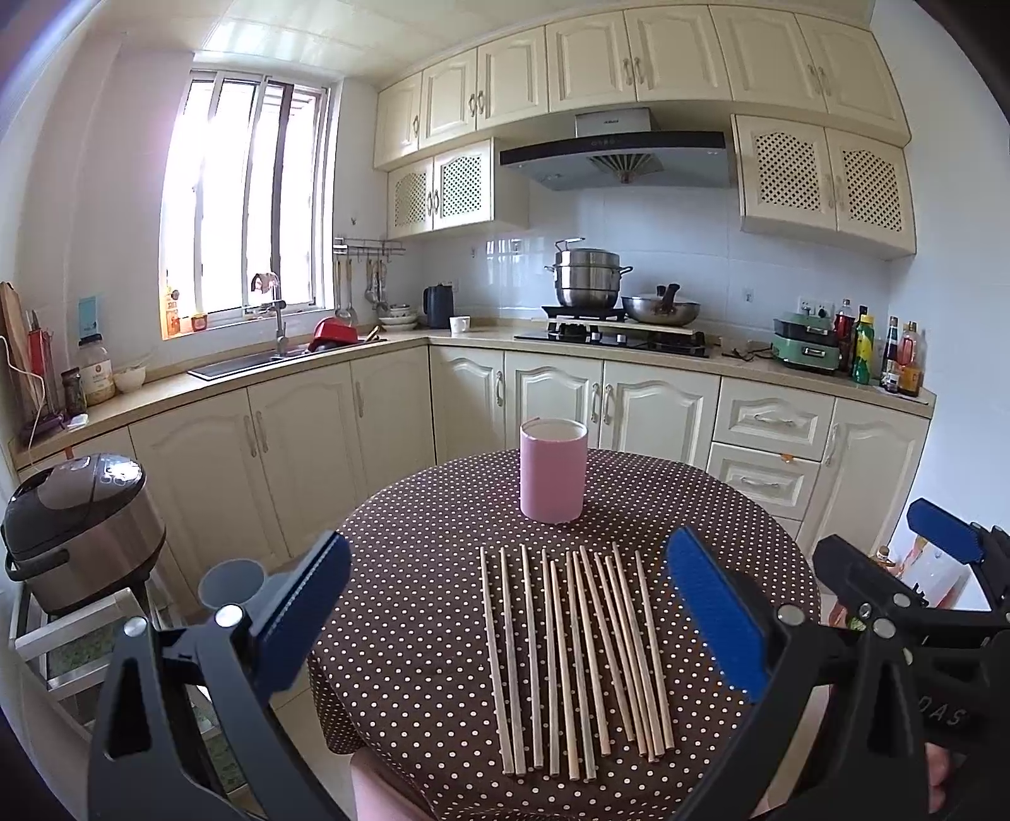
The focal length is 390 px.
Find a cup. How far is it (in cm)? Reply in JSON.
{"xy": [552, 446], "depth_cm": 44.4}
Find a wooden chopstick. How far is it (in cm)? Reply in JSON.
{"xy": [506, 597], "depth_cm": 34.3}
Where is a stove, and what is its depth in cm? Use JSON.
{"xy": [576, 326], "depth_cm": 158.2}
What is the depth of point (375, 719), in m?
0.21
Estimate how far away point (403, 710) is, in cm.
22.2
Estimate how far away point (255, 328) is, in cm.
148.5
